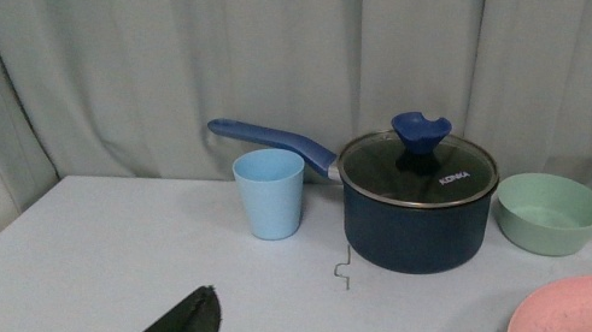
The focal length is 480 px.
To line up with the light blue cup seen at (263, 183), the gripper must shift left.
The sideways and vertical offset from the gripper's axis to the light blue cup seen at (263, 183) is 108 mm to the left and 171 mm down.
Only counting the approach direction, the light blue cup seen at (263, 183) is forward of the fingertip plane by 353 mm.
